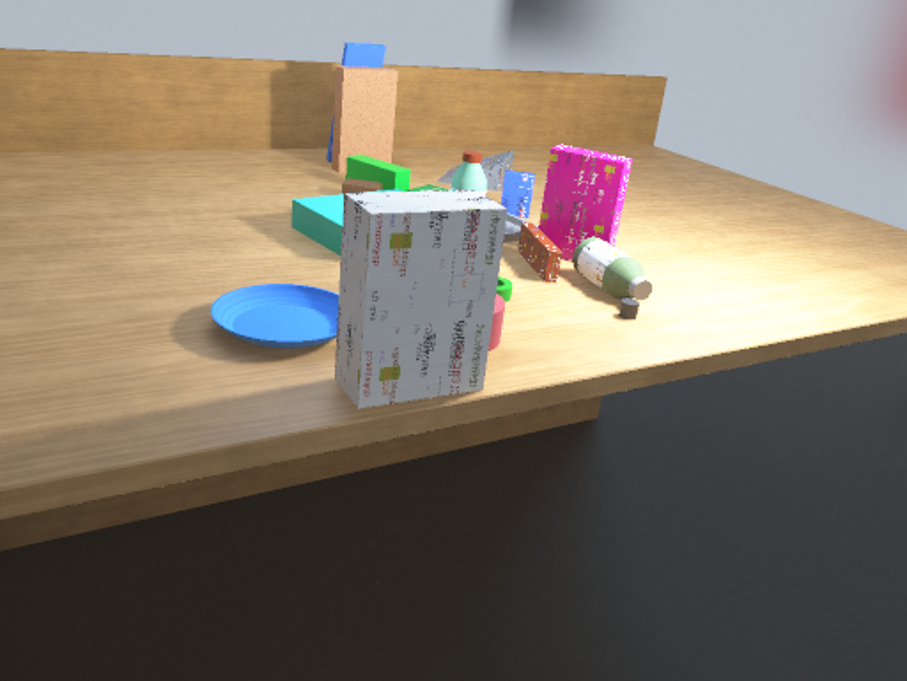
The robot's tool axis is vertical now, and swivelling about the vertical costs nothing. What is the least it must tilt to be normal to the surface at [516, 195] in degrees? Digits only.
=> 90
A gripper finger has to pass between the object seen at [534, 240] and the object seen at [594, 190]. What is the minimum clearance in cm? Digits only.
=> 0.9
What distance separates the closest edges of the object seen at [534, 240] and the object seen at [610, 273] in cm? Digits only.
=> 3.1
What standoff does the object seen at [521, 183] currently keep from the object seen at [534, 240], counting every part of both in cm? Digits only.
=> 19.5
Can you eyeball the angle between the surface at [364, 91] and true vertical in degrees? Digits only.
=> 0
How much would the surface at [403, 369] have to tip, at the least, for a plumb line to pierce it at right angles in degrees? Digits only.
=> 90
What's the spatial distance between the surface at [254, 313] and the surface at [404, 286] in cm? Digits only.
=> 28.5
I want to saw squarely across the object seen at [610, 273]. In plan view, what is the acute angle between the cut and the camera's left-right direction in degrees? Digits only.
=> 25
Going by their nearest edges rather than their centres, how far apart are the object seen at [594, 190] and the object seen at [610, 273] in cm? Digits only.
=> 1.6
